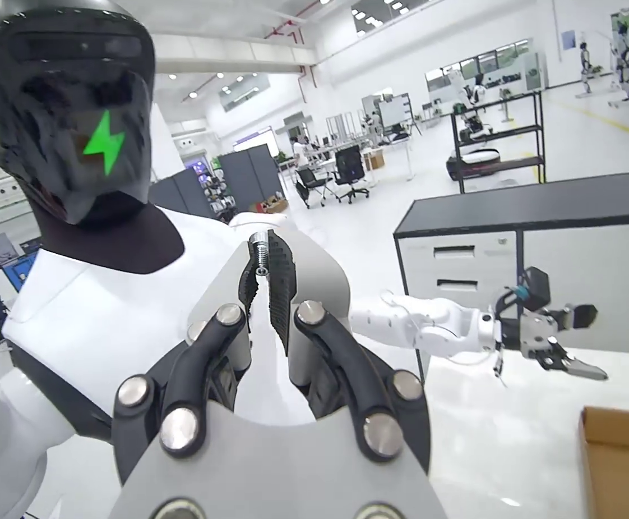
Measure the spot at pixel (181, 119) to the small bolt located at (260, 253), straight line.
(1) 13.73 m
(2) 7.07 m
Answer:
(2) 7.07 m
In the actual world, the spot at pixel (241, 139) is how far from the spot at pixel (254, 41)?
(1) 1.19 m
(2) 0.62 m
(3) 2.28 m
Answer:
(3) 2.28 m
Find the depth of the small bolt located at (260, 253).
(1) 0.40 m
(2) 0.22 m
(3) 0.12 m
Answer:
(3) 0.12 m
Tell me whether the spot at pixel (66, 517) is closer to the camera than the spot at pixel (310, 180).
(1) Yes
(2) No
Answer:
(1) Yes
